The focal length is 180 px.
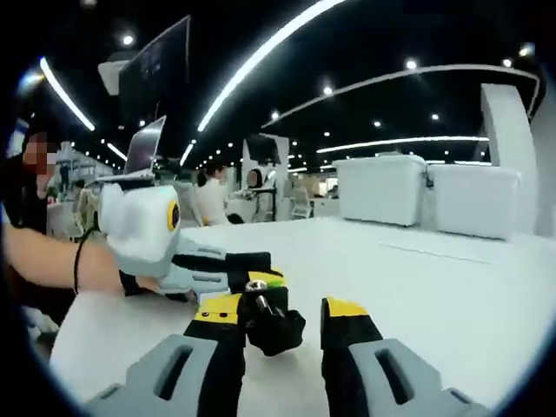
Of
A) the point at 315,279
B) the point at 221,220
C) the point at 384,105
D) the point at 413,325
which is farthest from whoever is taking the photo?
the point at 384,105

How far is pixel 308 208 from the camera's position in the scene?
10.727ft

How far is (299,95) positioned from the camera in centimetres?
312.7

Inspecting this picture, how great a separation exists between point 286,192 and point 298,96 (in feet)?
6.539

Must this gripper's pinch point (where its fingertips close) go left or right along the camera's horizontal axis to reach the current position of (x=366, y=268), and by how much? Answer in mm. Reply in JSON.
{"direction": "right", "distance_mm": 116}

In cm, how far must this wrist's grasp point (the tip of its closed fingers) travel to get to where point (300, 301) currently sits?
7.1

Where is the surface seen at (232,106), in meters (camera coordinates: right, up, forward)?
(-1.199, 2.290, 3.491)

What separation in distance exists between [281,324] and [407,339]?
0.371 ft

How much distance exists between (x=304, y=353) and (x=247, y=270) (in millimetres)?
99

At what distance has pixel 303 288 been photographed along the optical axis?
21.1 centimetres

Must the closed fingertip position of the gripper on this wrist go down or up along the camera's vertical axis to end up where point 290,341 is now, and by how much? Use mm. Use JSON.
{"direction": "down", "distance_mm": 22}

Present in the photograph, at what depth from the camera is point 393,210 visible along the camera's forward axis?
2.078 feet

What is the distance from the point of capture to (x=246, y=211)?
86.06 inches

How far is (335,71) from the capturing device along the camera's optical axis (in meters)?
2.299

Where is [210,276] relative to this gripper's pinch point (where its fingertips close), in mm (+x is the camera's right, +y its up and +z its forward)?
(-81, -7, 22)

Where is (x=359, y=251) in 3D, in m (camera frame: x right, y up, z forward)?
(0.151, -0.088, 0.353)

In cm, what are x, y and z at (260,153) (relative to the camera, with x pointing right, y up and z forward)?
(-29.9, 64.1, 201.8)

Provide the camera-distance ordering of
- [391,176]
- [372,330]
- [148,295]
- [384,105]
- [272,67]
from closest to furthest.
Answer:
[372,330]
[148,295]
[391,176]
[272,67]
[384,105]

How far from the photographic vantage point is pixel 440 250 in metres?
0.300

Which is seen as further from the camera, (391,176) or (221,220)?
(221,220)

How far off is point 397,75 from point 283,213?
10.157 ft

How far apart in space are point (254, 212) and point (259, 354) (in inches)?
86.39

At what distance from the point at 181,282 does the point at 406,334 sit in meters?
0.199

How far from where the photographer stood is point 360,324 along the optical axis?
68 millimetres

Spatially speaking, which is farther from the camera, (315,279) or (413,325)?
(315,279)

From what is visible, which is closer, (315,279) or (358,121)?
(315,279)

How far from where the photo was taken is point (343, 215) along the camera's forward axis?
84.7 cm
